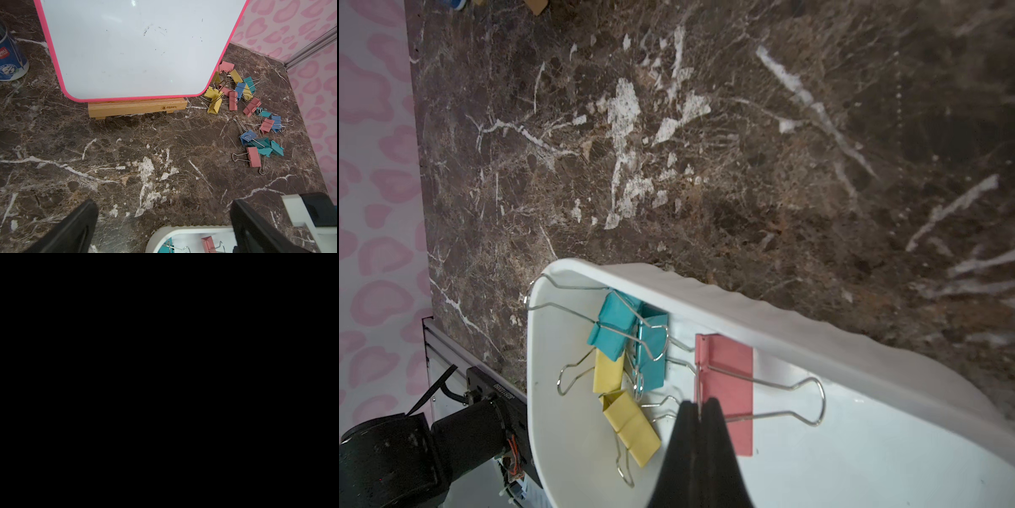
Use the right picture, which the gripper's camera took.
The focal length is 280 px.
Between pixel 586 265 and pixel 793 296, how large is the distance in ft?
0.35

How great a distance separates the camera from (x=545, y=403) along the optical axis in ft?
0.64

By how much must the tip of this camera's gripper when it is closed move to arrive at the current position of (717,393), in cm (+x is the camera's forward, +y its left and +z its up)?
(5.5, -1.6, -1.8)

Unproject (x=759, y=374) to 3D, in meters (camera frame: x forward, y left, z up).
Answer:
(0.161, -0.048, -0.064)

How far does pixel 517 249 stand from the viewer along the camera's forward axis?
322 millimetres

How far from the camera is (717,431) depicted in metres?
0.08

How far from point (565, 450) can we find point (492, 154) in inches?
11.74

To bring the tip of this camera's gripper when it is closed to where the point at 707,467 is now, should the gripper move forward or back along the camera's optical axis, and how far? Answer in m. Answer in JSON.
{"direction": "back", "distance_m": 0.028}

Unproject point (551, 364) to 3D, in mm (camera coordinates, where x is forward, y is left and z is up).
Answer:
(194, 83, -68)

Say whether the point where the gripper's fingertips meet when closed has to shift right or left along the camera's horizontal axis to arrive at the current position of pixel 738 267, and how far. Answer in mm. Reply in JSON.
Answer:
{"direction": "right", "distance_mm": 30}

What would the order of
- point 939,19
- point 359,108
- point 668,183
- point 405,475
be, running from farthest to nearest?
point 359,108 > point 405,475 > point 668,183 > point 939,19

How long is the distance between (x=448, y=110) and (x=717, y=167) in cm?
42.3

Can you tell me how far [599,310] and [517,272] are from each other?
175 millimetres

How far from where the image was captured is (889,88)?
0.12 metres

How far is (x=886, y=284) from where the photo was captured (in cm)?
12.3

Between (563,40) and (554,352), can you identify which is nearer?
(554,352)

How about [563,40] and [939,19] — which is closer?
[939,19]

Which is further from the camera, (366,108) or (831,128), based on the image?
(366,108)

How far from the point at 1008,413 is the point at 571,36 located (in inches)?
13.26

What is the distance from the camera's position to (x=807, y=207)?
0.14 m

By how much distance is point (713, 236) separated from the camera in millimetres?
174

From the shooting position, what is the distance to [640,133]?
0.20 meters

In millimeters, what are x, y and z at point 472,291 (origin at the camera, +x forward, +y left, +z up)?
(410, 281, -48)

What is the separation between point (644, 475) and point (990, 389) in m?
0.21

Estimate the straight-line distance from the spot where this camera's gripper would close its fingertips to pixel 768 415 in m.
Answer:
0.09

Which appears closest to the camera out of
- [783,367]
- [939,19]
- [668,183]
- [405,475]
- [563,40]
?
[939,19]

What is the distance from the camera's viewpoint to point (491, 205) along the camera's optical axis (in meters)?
0.35
